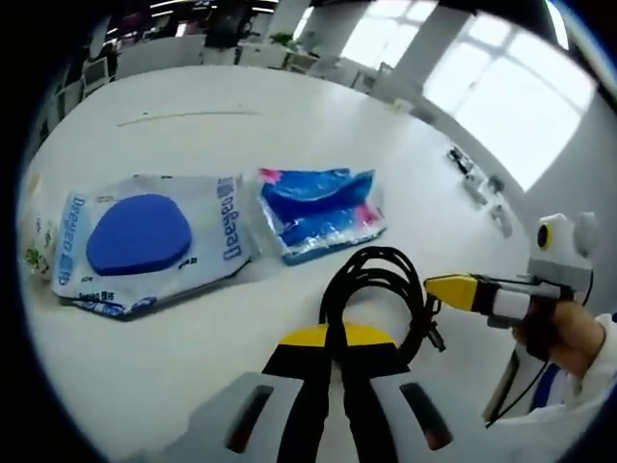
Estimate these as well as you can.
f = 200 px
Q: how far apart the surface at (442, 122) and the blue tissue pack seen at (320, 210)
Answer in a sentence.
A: That's roughly 244.7 cm.
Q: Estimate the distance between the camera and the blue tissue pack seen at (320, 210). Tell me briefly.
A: Close to 19.9 cm.
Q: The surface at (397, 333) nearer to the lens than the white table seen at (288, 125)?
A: yes
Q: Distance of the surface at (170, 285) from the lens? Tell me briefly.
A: 10.7 cm.
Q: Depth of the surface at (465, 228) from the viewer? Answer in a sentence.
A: It's roughly 36.3 cm from the lens.
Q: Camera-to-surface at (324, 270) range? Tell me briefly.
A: 17.8 cm.
